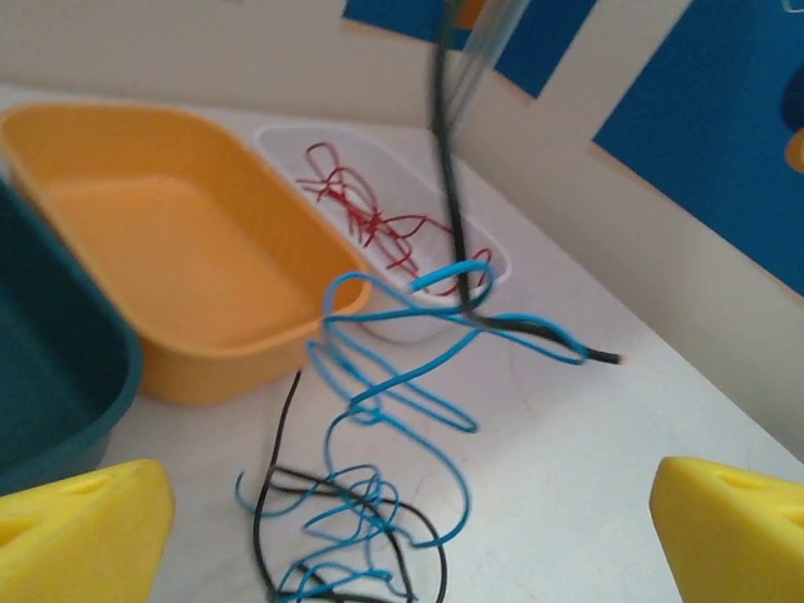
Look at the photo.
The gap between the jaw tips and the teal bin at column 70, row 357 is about 24cm.
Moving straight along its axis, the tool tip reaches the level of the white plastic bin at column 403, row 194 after 45cm.
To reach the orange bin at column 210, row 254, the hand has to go left.
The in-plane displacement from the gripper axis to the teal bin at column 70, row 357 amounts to 18cm to the left and 7cm down.
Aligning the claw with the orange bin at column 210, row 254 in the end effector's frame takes 15cm to the left and 6cm down.
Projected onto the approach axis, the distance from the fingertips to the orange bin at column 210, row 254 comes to 29cm.
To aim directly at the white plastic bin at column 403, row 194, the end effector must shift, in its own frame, down.
